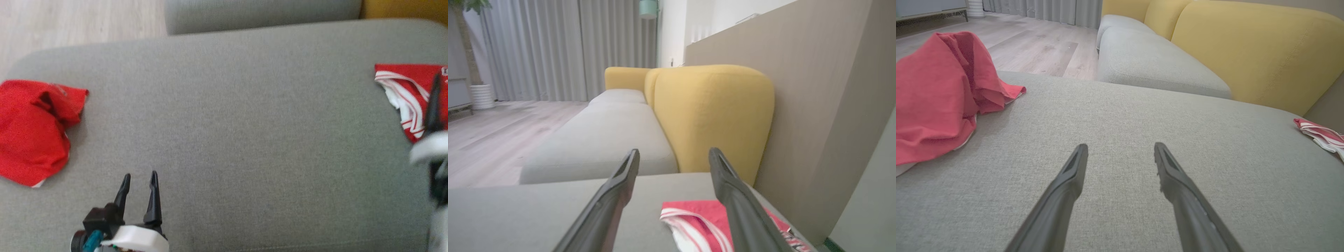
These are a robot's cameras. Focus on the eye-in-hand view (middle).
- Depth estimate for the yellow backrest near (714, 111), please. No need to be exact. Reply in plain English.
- The camera is 0.6 metres from the yellow backrest near (714, 111).
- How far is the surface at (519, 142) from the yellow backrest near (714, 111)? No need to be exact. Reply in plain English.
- About 1.8 metres, straight-line.
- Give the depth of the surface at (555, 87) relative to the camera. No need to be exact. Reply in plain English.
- Depth: 3.3 metres.
